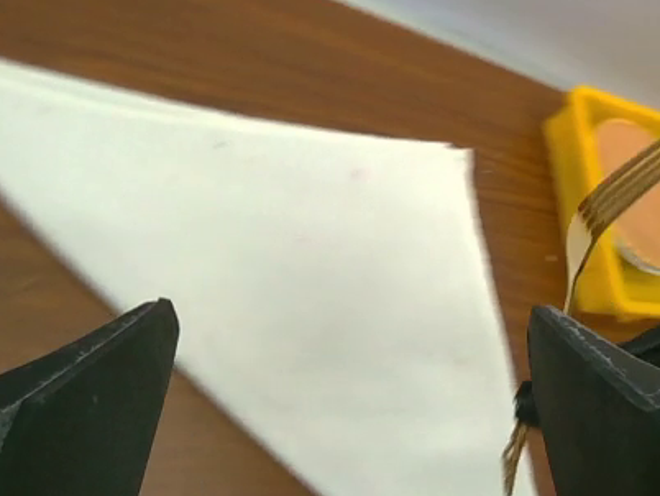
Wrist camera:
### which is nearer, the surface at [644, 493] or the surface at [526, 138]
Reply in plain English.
Checking the surface at [644, 493] against the surface at [526, 138], the one with less depth is the surface at [644, 493].

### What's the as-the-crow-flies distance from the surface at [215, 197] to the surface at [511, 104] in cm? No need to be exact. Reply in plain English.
The direct distance between the surface at [215, 197] and the surface at [511, 104] works out to 36 cm.

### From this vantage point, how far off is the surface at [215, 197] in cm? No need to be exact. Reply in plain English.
Along the camera's viewing axis, the surface at [215, 197] is 49 cm out.

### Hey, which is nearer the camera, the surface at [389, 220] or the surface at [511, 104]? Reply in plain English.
Of the surface at [389, 220] and the surface at [511, 104], the camera is closer to the surface at [389, 220].

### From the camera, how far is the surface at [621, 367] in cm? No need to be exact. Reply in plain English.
The photo places the surface at [621, 367] at a depth of 10 cm.

